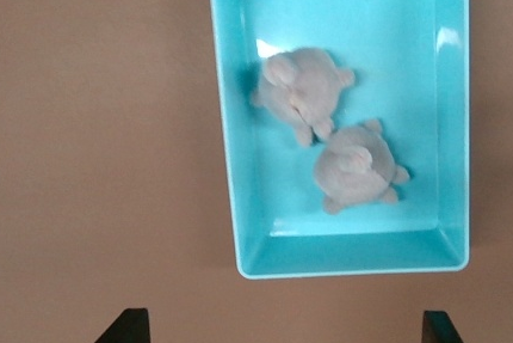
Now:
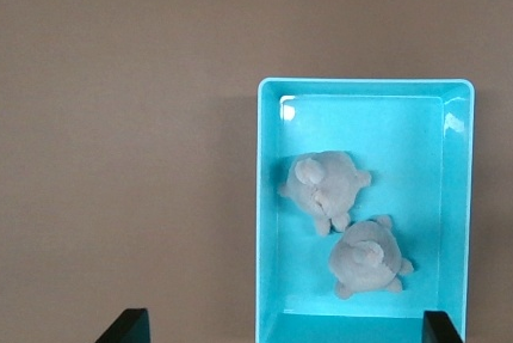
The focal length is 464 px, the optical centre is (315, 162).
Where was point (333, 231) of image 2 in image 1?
[316, 141]
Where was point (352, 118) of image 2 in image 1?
[328, 10]
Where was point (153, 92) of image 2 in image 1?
out of view
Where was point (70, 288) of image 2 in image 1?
[38, 228]
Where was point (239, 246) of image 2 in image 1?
[214, 168]
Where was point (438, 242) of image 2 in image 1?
[435, 144]
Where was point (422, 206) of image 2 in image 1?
[416, 105]
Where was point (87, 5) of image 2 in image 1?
out of view
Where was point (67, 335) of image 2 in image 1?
[42, 277]
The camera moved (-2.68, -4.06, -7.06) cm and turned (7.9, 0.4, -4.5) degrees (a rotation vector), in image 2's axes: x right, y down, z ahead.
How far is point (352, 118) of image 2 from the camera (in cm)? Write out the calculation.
In image 1: (328, 10)
Lens distortion: small
Corrected for the turn = (328, 10) rotated by (-7.9, -0.4, 4.5) degrees = (333, 79)
Shift in y = 79 - 118 = -39 px
Pixels from centre = 79 - 162 = -83 px
Depth = (focal length · move down - pixels from centre · move ahead) / shift = (464 · (-4.06) - (-83) · (-7.06)) / (-39) = (-1883.84 - 585.98) / (-39) = -2469.82 / (-39) = 63.3 cm
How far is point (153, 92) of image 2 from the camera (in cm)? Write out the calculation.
In image 1: out of view, so can't triangulate
Depth by eye ≈ 63.2 cm
